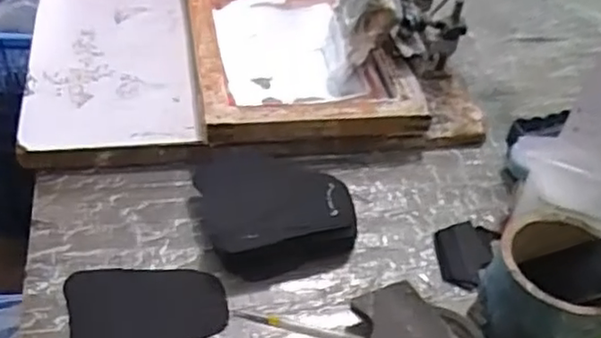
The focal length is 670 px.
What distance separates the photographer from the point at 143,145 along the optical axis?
743mm

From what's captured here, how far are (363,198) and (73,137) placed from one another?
32.9cm

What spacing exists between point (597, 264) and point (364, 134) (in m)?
0.293

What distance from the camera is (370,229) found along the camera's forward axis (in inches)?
28.57

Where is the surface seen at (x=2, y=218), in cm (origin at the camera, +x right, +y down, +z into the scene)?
(-71.3, 11.8, 156.0)

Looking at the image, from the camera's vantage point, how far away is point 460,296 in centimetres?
67.7

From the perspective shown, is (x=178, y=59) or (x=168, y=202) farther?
(x=178, y=59)

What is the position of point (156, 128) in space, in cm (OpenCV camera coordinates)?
(-16.7, -4.6, 76.5)

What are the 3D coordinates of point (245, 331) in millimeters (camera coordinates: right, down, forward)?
(-51, 151, 625)

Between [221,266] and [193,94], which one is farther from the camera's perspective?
[193,94]

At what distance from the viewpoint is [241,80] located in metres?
0.836

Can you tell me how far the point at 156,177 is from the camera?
0.747 meters

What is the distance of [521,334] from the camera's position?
59.6 centimetres

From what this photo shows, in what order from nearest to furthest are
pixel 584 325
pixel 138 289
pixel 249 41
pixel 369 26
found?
1. pixel 584 325
2. pixel 138 289
3. pixel 369 26
4. pixel 249 41

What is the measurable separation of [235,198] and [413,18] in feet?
1.029

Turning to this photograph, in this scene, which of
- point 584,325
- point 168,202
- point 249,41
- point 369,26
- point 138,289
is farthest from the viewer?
point 249,41

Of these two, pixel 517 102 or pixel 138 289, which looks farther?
pixel 517 102

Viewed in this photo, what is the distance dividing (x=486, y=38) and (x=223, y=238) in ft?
1.835

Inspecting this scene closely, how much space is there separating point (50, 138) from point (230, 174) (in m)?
0.203

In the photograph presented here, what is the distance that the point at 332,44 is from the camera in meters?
0.892

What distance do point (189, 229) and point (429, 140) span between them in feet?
1.036

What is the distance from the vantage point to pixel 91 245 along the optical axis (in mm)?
670

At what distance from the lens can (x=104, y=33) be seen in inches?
34.42
